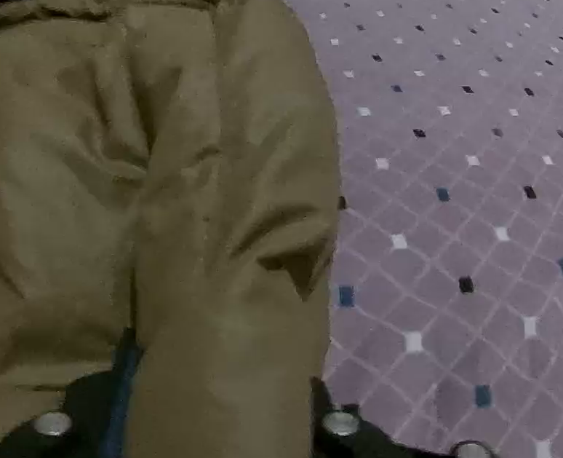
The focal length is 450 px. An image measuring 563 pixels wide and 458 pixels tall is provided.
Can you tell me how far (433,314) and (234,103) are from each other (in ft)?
0.364

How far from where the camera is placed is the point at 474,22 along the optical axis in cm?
35.4

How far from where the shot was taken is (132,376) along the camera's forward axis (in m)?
0.094

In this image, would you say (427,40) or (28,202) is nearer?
(28,202)

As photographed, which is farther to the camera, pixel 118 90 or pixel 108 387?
pixel 118 90

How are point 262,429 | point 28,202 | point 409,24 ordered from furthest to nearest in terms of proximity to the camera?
point 409,24 → point 28,202 → point 262,429

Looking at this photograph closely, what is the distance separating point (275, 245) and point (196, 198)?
2.6cm

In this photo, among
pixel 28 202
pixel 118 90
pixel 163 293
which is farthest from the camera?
pixel 118 90

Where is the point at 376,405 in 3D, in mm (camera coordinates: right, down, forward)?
(36, 62, 150)

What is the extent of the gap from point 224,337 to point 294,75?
0.333 ft

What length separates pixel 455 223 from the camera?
0.202 meters

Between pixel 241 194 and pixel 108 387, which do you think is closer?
pixel 108 387

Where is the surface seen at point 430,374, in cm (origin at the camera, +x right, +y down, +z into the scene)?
(5.7, 5.3, 15.6)

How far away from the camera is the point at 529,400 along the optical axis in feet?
0.475

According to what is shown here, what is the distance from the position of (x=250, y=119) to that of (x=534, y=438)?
0.509 feet

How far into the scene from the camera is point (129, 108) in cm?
16.2

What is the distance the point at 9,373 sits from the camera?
126 mm

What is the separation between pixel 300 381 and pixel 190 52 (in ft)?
0.436

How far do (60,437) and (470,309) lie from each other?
157mm

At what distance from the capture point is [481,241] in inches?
7.64

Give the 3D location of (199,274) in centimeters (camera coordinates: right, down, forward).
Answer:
(-2.0, 1.1, 11.1)

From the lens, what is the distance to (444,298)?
6.92 inches

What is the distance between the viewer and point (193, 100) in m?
0.147
